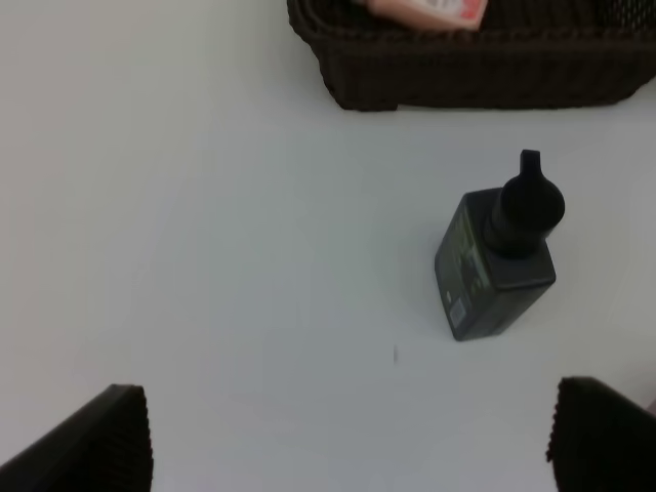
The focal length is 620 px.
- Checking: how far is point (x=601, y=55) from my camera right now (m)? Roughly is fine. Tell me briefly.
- Measured from the camera, point (x=601, y=55) is 0.40 metres away.
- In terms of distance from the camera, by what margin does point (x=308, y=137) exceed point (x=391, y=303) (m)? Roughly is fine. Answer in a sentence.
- The distance from the camera to point (x=308, y=137) exceeds that to point (x=391, y=303) by 0.07 metres.
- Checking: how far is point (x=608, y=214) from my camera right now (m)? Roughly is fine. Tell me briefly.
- The camera's distance to point (x=608, y=214) comes out to 0.46 metres.
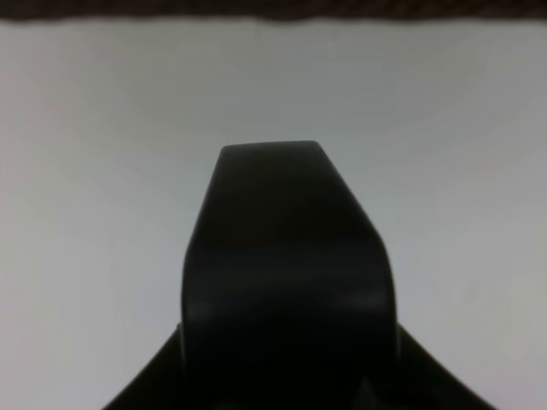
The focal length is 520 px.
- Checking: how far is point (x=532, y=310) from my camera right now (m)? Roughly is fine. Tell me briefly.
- Measured from the camera, point (x=532, y=310) is 0.29 metres away.
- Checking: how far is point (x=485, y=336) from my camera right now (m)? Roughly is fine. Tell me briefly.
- The camera's distance to point (x=485, y=336) comes out to 0.30 metres.
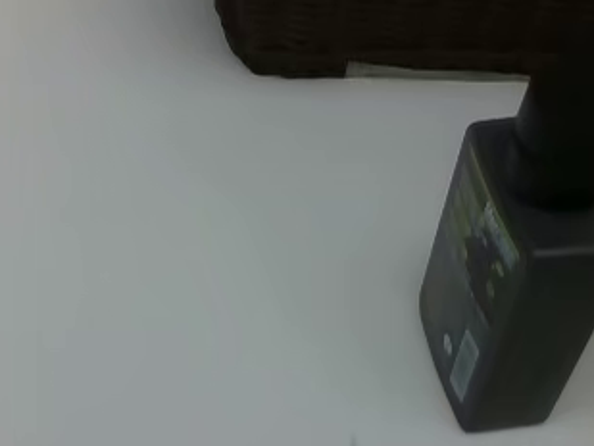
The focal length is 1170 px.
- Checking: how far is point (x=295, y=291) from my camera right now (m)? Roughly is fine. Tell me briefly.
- Measured from the camera, point (x=295, y=291) is 0.48 metres away.
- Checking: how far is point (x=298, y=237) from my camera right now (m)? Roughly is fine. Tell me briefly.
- The camera's distance to point (x=298, y=237) comes out to 0.50 metres.
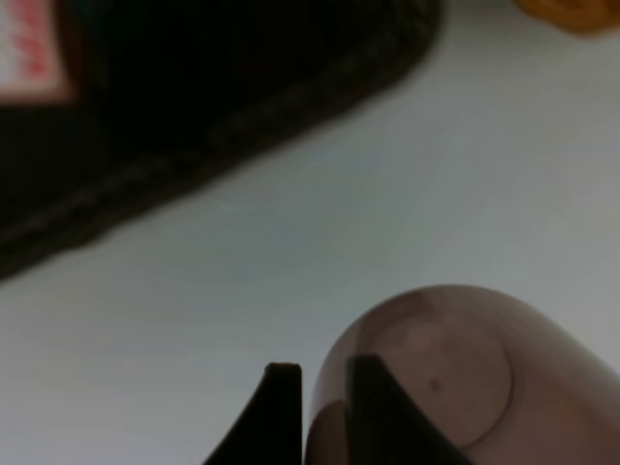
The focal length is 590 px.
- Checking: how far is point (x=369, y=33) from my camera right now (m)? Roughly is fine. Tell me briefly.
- Measured from the camera, point (x=369, y=33) is 0.27 metres away.
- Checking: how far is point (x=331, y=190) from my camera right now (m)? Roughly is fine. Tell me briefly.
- The camera's distance to point (x=331, y=190) comes out to 0.28 metres.
